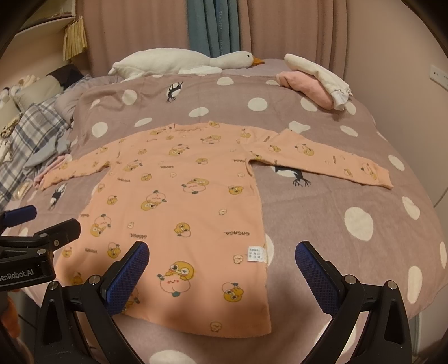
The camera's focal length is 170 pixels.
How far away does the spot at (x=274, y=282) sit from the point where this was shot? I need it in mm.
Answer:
Maybe 181 mm.
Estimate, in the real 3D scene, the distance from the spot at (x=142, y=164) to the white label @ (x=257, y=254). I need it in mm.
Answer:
311 mm
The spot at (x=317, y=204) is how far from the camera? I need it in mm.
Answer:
I'd say 263 mm.
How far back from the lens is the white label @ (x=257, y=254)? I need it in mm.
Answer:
I'd estimate 207 mm.
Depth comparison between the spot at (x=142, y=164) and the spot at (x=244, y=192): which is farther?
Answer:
That would be the spot at (x=142, y=164).
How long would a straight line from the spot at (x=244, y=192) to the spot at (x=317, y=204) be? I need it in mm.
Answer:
Estimated: 126 mm.
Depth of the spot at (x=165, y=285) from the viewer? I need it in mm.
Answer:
182 mm.
